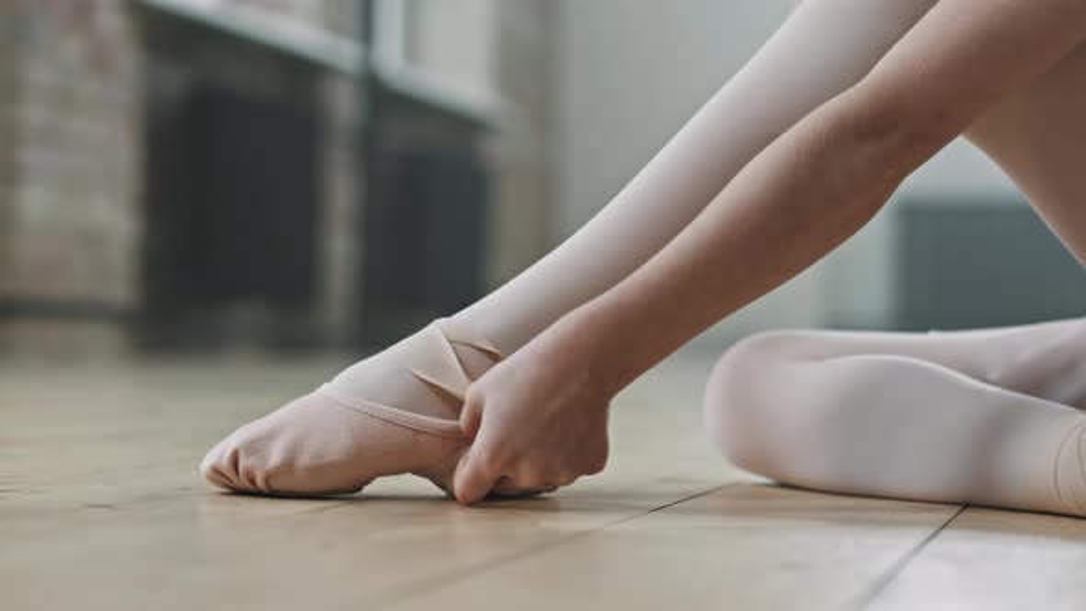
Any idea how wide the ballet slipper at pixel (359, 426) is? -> 0.07 meters.
